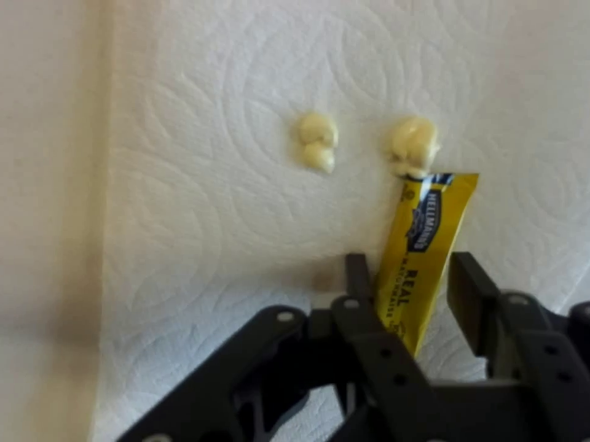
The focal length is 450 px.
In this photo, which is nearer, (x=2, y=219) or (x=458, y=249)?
(x=2, y=219)

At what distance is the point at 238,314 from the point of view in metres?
0.17

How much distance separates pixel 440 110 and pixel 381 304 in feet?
0.23

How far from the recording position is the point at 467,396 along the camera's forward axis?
0.09 metres

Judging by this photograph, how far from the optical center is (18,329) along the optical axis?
6.07 inches

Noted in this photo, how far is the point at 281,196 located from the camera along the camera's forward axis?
14.4 cm

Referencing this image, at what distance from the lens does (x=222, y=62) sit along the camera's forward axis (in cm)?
12.0

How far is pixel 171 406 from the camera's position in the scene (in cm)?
8.9

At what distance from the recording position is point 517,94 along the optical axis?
0.13 metres

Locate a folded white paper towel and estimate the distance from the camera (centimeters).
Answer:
(199, 209), 14.4 centimeters

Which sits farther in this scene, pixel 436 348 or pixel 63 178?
pixel 436 348

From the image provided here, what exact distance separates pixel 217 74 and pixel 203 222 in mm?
47

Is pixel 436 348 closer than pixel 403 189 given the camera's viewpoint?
No

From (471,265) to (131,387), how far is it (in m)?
0.13

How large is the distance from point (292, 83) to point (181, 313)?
0.288 feet

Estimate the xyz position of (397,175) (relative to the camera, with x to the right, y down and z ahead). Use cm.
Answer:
(3.2, -1.4, 13.9)

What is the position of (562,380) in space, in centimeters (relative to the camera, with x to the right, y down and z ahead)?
(5.2, 3.1, 8.3)

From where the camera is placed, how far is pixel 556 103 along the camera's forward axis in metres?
0.13
